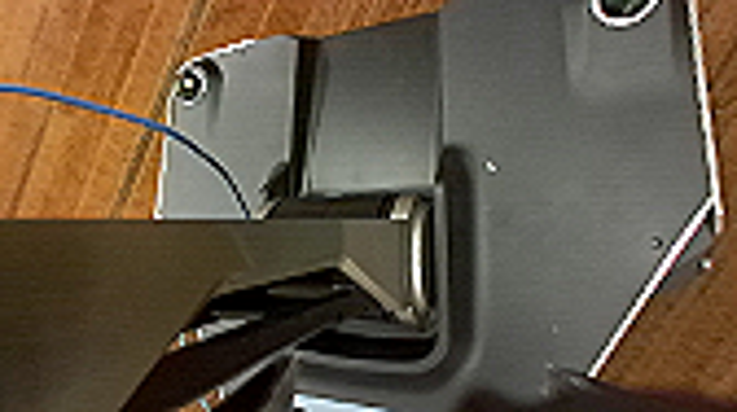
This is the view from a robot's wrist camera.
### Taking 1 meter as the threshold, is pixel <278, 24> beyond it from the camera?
Nope.

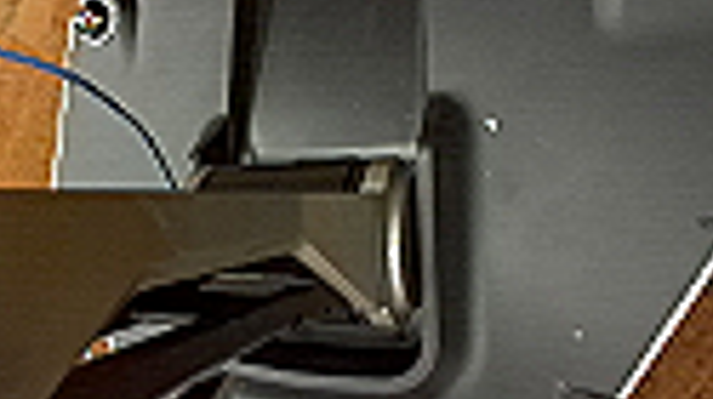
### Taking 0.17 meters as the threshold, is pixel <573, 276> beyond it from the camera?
Yep.

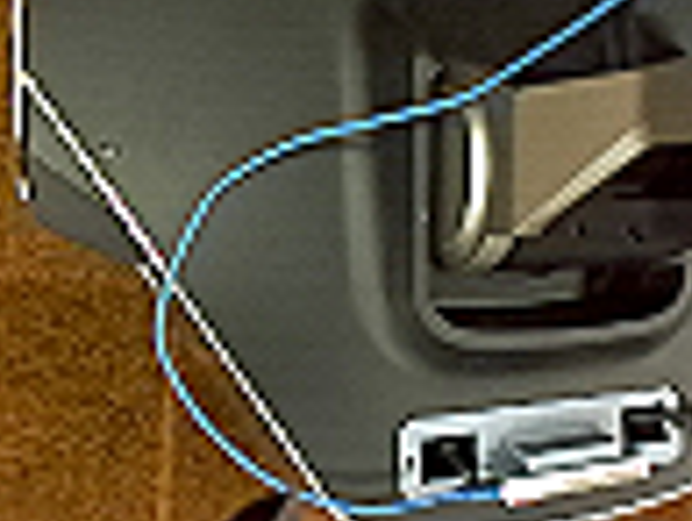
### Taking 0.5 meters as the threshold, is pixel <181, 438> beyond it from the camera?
Yep.

